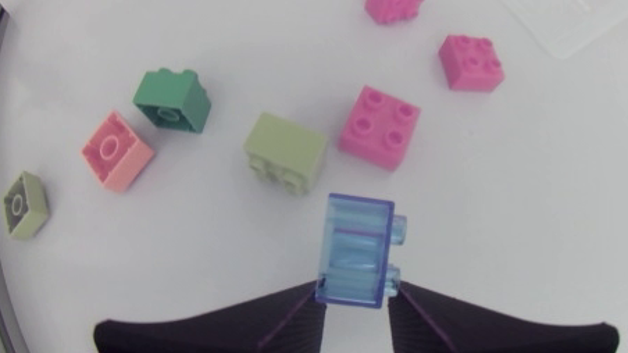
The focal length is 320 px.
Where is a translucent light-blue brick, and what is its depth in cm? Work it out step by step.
Location: (360, 277)
Edges: (355, 305), (369, 199)
Apparent size = sqrt((369 - 355)^2 + (305 - 199)^2) = 107 px
Actual size: about 3.3 cm
Distance = focal length * actual size / apparent size = 320 * 3.3 / 107 = 9.9 cm
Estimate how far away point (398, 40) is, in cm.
18.4
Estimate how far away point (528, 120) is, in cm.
18.6
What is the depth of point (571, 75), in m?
0.207
